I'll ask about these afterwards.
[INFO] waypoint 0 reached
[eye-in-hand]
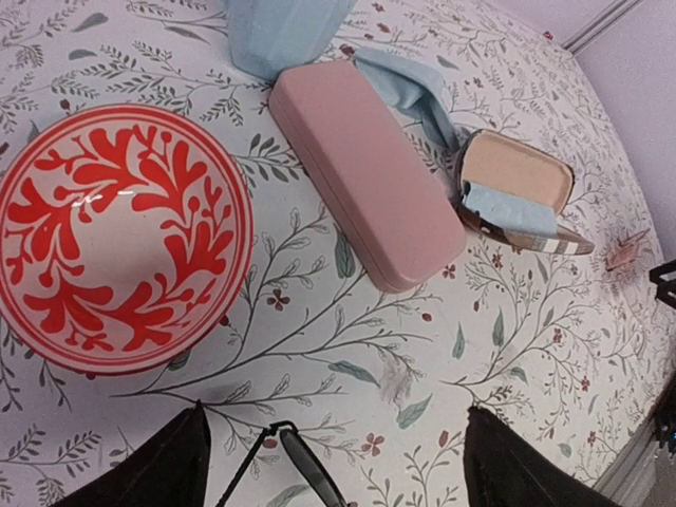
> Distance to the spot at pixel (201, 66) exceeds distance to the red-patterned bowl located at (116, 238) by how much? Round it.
Around 0.07 m.
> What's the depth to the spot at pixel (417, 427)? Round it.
Around 0.21 m.
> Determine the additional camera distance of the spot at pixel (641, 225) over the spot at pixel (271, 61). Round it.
Around 0.28 m.
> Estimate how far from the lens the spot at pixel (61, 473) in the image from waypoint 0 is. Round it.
Around 0.12 m.
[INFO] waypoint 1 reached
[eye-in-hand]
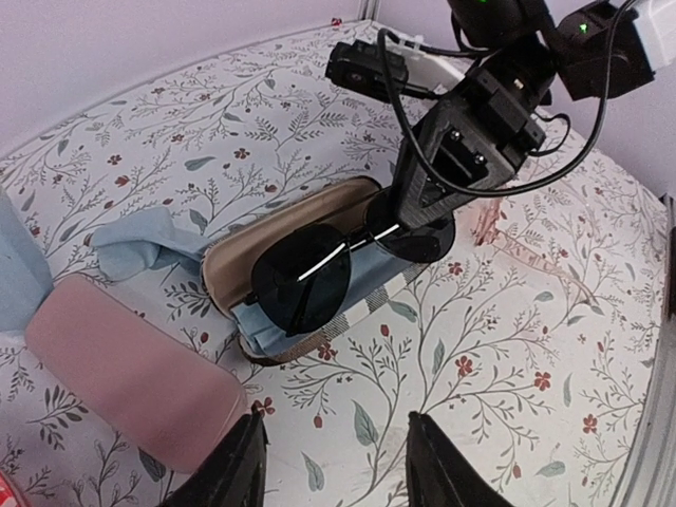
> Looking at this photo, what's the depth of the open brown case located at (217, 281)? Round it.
Around 0.23 m.
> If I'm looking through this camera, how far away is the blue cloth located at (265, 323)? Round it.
Around 0.21 m.
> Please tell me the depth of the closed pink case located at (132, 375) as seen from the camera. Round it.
Around 0.18 m.
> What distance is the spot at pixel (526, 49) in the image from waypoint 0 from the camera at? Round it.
Around 0.49 m.
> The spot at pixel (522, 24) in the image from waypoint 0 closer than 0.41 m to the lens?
No.
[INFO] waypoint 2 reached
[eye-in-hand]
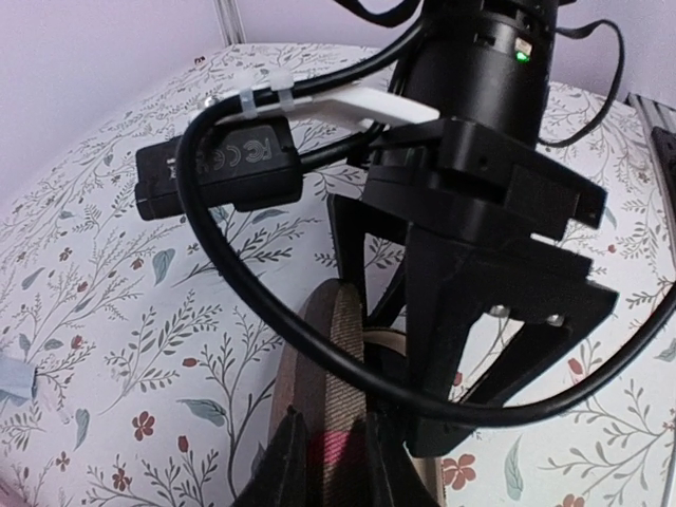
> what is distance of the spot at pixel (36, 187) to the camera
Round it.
Around 0.37 m.
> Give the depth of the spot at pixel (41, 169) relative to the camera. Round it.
Around 0.41 m.
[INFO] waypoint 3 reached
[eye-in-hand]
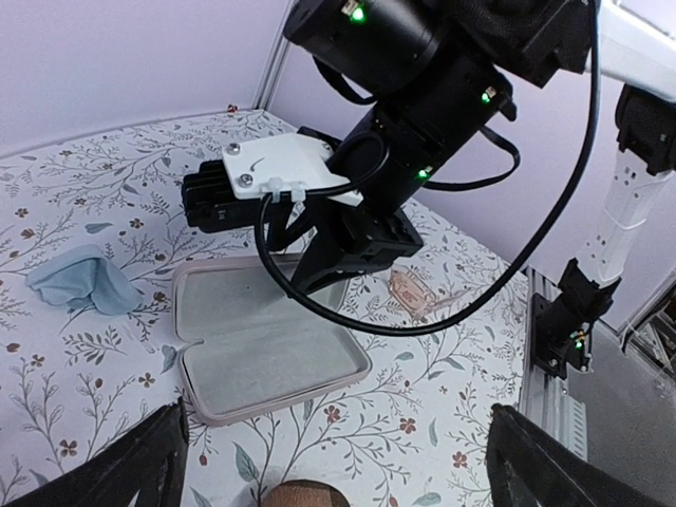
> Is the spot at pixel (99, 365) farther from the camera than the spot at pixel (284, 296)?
No.
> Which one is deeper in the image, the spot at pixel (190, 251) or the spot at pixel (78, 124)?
The spot at pixel (78, 124).
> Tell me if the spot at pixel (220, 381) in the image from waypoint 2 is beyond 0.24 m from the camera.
No.
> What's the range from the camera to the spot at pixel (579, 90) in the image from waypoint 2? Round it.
Around 0.37 m.
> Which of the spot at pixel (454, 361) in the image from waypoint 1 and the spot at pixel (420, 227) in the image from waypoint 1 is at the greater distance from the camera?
The spot at pixel (454, 361) in the image from waypoint 1.
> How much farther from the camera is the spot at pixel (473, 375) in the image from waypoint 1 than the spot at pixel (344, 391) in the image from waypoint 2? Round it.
0.15 m.
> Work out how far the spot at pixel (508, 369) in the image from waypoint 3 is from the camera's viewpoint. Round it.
Around 0.41 m.
